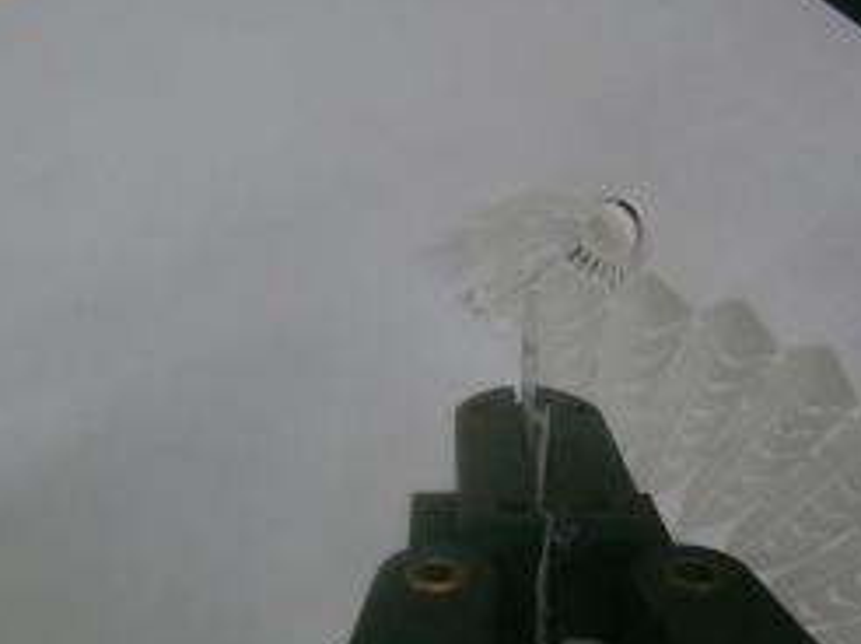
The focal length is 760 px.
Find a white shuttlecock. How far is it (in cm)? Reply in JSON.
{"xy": [554, 229], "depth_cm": 30.7}
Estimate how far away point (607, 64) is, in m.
0.393
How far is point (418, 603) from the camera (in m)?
0.069
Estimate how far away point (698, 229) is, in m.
0.343
